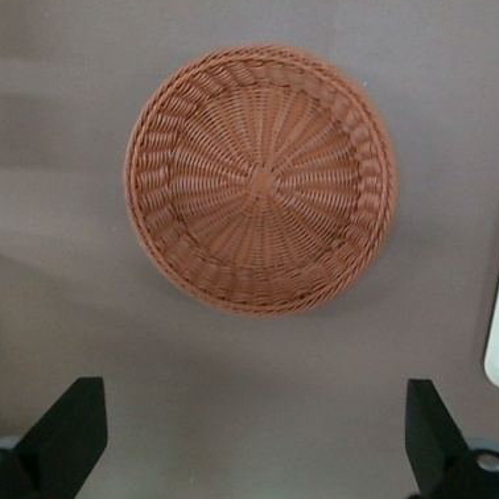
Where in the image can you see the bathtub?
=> This photo doesn't show any bathtub.
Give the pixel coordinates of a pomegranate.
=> I can't see the pomegranate here.
